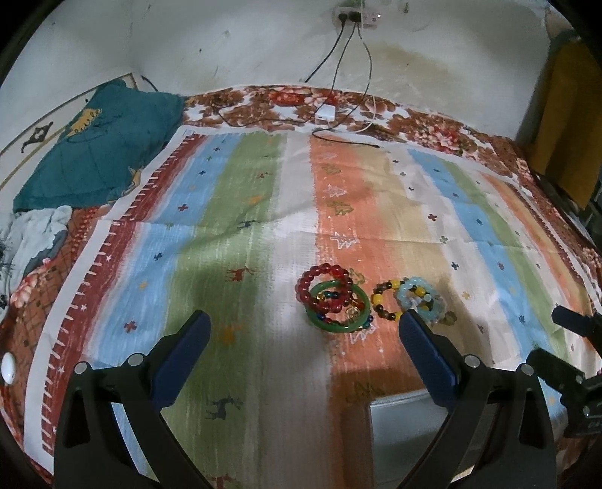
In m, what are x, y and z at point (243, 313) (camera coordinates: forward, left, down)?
(0.244, 0.068, 0.073)

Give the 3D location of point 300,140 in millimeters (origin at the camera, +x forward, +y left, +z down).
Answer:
(562, 13, -285)

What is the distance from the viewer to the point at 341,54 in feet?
2.23

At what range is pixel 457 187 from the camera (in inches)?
20.49

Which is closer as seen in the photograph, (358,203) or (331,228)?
(331,228)

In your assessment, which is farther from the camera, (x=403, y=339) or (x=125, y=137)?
(x=125, y=137)

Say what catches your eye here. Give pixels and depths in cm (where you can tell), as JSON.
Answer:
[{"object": "green bangle", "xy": [336, 307]}, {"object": "teal pillow", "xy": [98, 147]}, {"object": "striped cloth", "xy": [233, 240], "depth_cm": 30.9}, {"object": "brown-and-yellow bead bracelet", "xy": [379, 298]}, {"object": "red bead bracelet", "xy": [320, 278]}, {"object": "wall socket", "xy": [356, 14]}]

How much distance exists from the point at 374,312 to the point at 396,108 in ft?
2.87

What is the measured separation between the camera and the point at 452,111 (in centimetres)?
81.3

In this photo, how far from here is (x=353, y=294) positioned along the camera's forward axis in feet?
0.92

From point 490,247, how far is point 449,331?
0.25 m

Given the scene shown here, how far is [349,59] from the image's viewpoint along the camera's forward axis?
0.69 metres

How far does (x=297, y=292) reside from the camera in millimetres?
273

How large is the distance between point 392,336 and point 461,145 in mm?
920

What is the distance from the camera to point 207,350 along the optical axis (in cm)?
20.8

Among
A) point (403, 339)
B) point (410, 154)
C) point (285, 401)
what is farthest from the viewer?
point (410, 154)

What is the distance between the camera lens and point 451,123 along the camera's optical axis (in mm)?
809

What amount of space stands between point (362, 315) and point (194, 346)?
0.682ft
